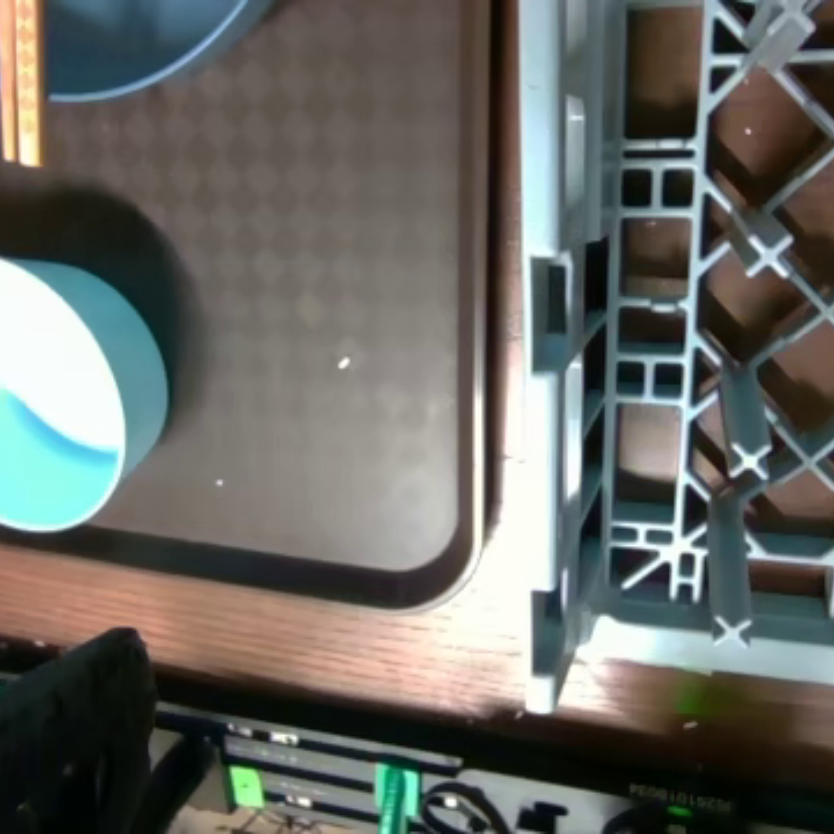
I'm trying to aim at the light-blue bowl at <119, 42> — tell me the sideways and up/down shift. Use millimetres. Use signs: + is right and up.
-148, 82
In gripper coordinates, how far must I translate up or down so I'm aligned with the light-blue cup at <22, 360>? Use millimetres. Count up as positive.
-52
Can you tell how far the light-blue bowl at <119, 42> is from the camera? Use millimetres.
286
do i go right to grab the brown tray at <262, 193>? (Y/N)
N
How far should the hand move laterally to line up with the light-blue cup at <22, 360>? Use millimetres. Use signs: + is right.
-226
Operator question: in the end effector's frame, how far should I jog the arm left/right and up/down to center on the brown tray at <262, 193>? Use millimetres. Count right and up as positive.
-97, 27
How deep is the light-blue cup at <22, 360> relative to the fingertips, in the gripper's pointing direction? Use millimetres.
255
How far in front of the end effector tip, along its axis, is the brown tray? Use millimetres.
237
